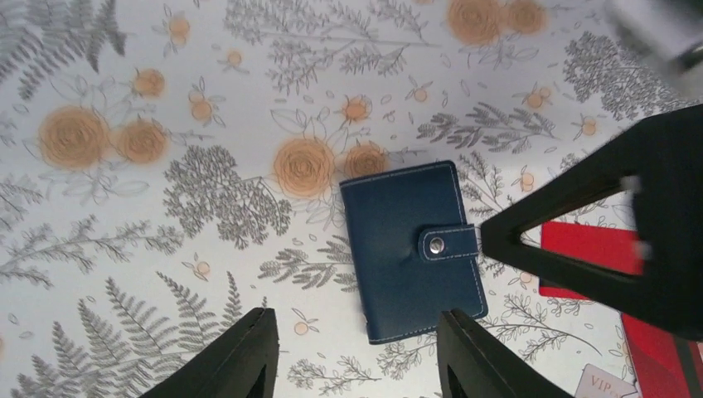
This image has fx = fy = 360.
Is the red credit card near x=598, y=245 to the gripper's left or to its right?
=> The answer is right.
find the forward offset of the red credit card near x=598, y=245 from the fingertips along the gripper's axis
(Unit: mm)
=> Close to 153 mm.
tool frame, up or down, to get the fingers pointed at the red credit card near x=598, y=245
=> Move the gripper down.
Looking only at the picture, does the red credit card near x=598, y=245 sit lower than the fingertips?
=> No.
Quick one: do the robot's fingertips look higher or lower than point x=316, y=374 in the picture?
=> The robot's fingertips are higher in the picture.
